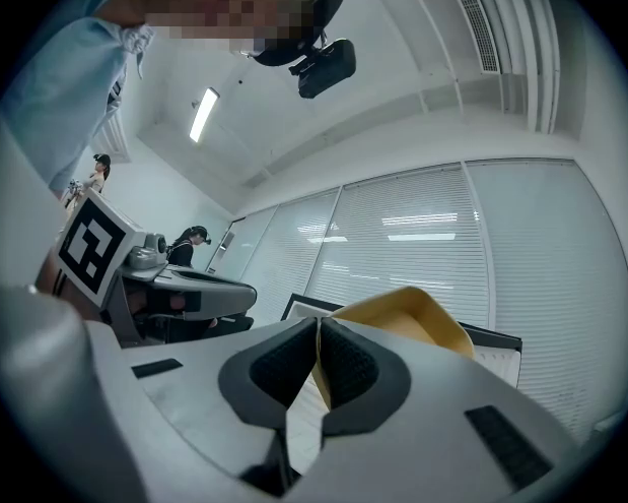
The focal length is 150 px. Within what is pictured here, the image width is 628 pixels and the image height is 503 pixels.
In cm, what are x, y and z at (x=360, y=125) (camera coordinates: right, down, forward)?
(69.6, -189.4, 185.0)

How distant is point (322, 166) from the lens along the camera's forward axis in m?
2.103

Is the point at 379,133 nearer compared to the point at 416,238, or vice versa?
the point at 416,238

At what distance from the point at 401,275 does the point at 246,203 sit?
390.6cm

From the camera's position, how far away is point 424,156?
3.399 feet

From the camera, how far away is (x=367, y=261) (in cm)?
97.3

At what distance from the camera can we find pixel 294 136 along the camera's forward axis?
2.318 m

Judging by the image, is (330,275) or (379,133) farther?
(379,133)

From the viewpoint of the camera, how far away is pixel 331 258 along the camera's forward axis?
118.3 cm

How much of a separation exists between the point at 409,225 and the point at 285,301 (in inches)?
43.40

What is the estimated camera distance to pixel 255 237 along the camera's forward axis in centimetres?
229.9

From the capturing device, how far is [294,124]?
2.100 m

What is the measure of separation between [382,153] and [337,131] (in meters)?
1.159

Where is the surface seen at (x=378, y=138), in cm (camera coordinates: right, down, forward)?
(82.1, -143.0, 158.4)

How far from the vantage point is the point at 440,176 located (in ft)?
2.894

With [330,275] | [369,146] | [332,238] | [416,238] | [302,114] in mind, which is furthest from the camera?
[302,114]

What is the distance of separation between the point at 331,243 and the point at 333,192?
0.696 m

